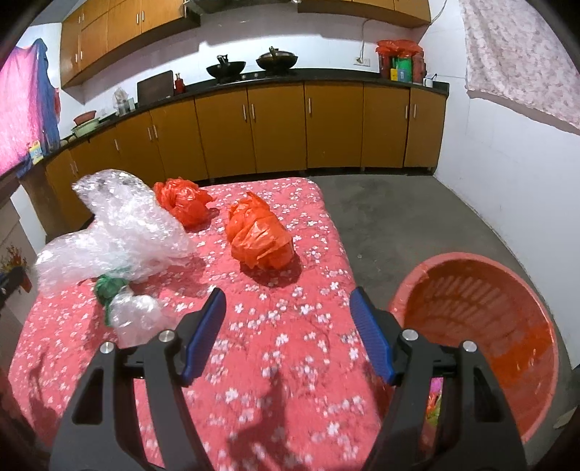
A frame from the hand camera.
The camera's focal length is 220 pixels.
Pixel column 295, row 329 has a depth from the camera of 18.7 centimetres.
Pixel column 376, row 197 appears at a camera distance of 135.3 centimetres.
Taking pixel column 320, row 224 as the reference, pixel column 394, row 201 is farther away by 98.9 centimetres.
The distance between the lens and pixel column 300, row 81 is 119.8 centimetres.
As far as I can tell, pixel column 405, row 303 is 19.3 centimetres from the camera.
